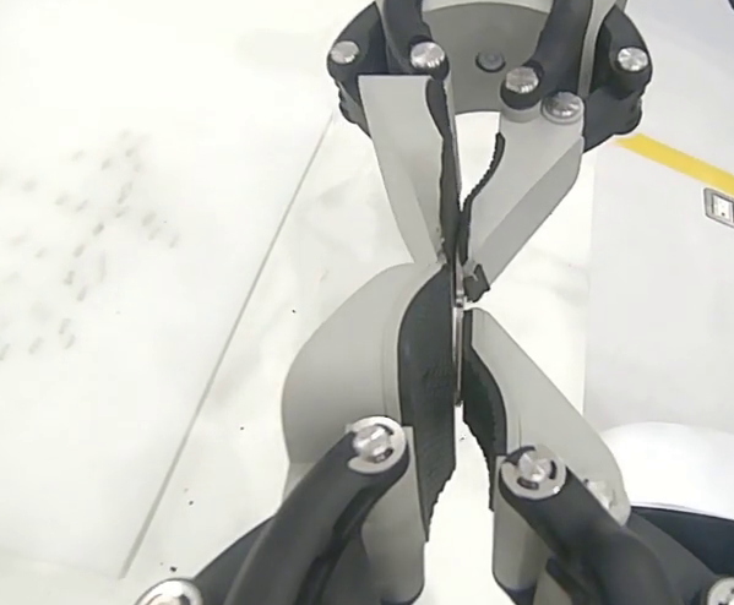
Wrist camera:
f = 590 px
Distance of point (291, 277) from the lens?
0.320 metres
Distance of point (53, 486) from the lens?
0.242 metres
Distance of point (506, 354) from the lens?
0.105 metres
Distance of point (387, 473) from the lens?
0.084 metres
